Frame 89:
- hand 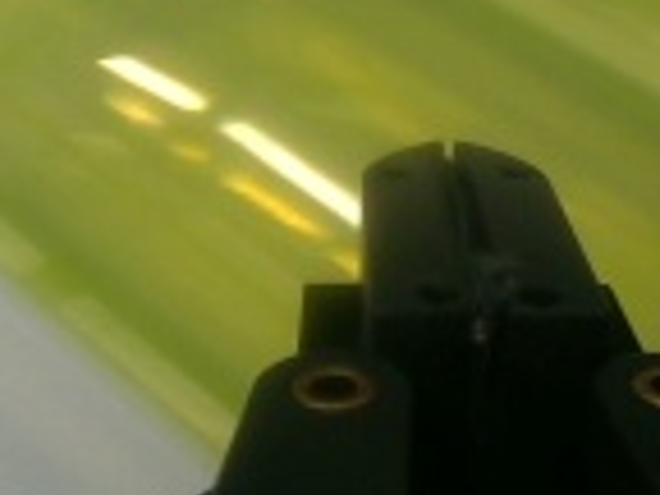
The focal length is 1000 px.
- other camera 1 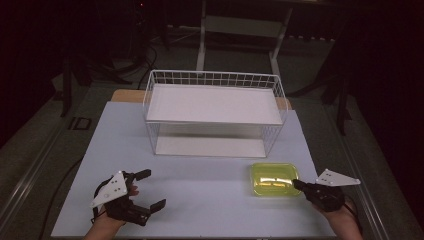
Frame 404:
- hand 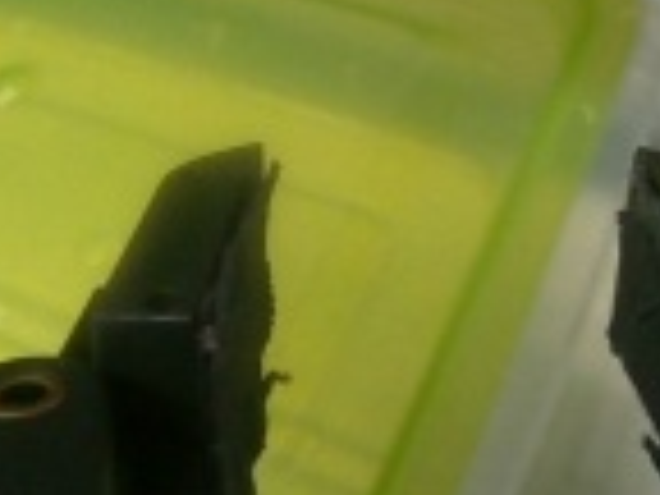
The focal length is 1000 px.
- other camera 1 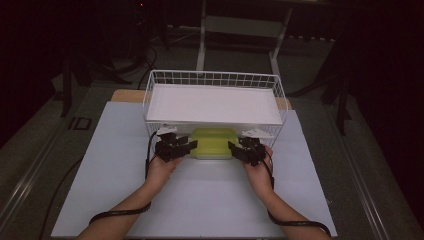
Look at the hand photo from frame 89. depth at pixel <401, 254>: 87 mm
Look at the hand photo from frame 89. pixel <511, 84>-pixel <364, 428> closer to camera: pixel <364, 428>
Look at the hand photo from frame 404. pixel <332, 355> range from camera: 162 mm
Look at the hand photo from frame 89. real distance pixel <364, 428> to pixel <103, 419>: 120 mm
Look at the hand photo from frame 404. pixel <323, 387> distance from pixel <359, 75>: 59 mm
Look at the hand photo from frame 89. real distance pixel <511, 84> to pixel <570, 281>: 112 mm
